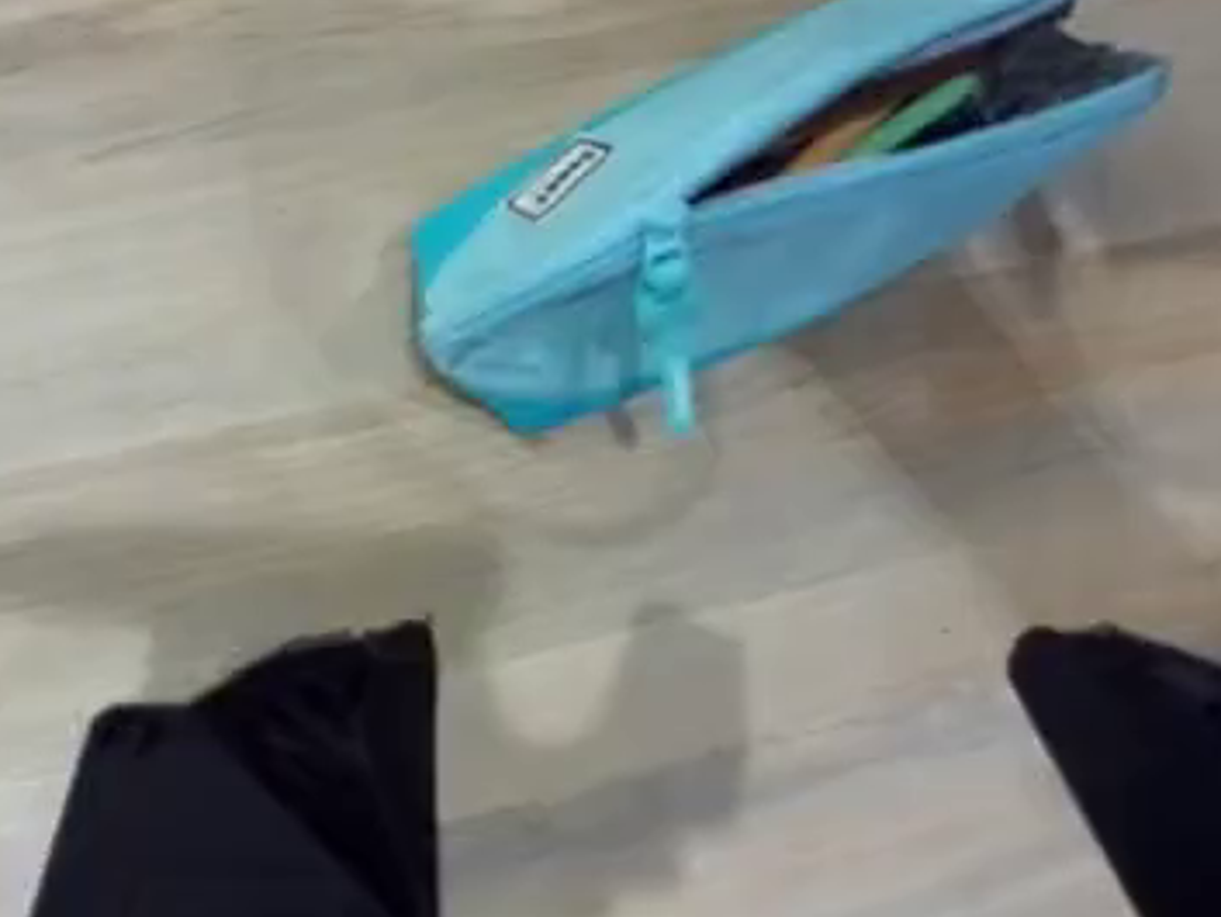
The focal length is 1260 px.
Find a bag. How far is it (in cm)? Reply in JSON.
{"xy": [766, 209], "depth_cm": 33.3}
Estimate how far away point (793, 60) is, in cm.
33.9
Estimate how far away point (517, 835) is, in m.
0.403
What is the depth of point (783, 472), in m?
0.426
